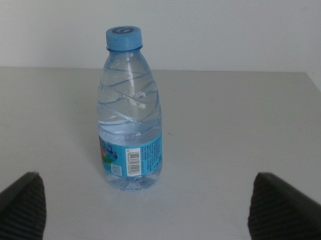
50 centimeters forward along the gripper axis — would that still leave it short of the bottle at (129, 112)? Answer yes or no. No.
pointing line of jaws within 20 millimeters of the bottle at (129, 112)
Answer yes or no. No.
